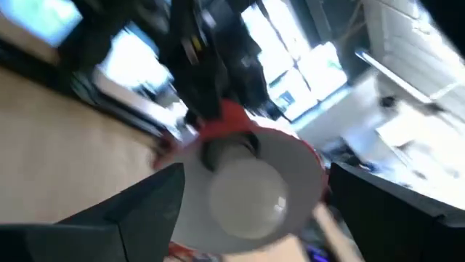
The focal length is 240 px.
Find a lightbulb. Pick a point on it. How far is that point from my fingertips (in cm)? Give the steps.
Where the fingertips would meet: pixel (259, 172), depth ≈ 10.9 cm
Lightbulb: pixel (248, 188), depth ≈ 17.8 cm
Forward = object depth − fingertip depth = 17.8 − 10.9 = 6.9 cm
Right of the fingertips ≈ -0.2 cm
Down from the fingertips ≈ 2.4 cm
Straight-line distance = √(forward² + right² + down²) = √(6.9² + (-0.2)² + 2.4²) = 7.3 cm
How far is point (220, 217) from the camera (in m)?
0.178
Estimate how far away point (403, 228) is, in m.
0.065
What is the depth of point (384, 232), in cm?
7.2
